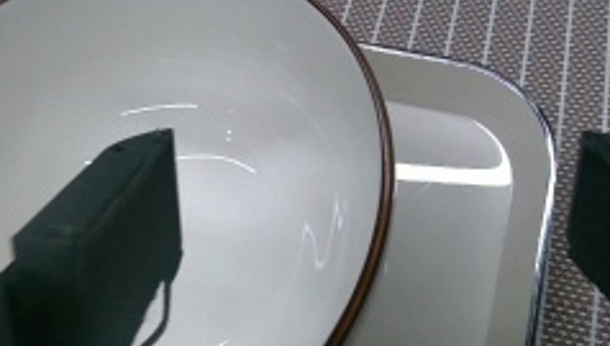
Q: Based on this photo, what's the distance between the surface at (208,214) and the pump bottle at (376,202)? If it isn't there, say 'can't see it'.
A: can't see it
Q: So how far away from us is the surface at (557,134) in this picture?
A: The camera is 167 mm from the surface at (557,134).
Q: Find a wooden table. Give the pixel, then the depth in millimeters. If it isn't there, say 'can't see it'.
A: can't see it
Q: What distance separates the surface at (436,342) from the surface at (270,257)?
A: About 52 mm.
